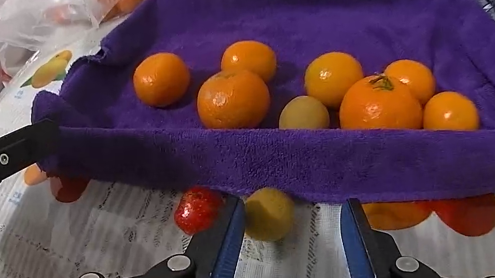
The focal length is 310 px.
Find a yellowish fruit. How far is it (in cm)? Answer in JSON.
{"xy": [268, 208], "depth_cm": 12.7}
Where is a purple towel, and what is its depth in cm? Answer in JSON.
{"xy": [117, 139], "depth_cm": 14.1}
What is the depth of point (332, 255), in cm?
12.9
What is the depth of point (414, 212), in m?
0.139
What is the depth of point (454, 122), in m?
0.132
